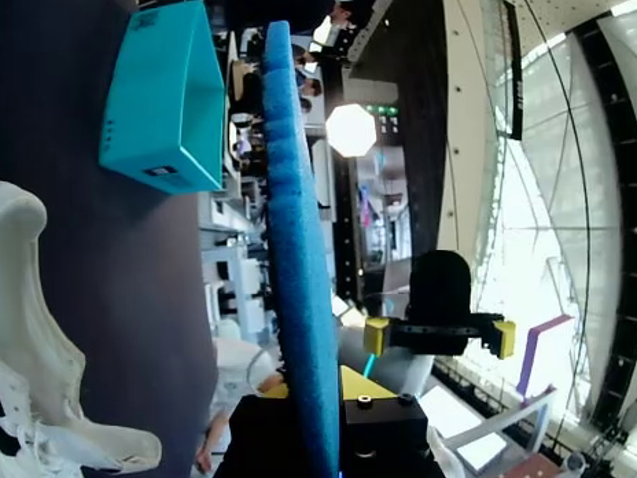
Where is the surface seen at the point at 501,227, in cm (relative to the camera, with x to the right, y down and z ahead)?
(336.7, -26.2, 460.2)

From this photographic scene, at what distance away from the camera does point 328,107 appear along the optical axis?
5981 millimetres

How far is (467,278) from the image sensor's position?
27.2 centimetres

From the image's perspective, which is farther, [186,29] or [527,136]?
[527,136]

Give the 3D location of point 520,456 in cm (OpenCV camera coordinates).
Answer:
(210.0, 223.6, 180.9)

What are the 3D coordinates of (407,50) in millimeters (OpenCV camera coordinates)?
(1969, -4387, 5448)

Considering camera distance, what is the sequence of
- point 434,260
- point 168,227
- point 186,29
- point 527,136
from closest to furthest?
point 434,260 → point 186,29 → point 168,227 → point 527,136

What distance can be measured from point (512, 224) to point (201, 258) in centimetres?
516.0

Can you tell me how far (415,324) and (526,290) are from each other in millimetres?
5063

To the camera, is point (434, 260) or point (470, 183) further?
point (470, 183)

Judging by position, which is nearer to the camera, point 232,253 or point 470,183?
point 232,253

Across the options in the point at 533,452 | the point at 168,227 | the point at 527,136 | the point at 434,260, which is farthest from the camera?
the point at 527,136

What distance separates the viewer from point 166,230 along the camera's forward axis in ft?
2.111

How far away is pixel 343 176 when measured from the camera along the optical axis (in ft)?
21.112

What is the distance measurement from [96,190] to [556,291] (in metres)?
5.098

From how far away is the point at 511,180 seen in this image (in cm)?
432.3

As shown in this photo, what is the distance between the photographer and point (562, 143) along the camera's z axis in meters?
3.124

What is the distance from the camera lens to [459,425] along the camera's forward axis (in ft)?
8.739

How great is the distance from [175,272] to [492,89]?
19.043ft

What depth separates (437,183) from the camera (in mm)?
5696

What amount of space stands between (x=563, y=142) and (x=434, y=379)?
428.1cm

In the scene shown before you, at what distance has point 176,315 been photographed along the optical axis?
0.650 m

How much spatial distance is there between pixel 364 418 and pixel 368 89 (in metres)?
7.031
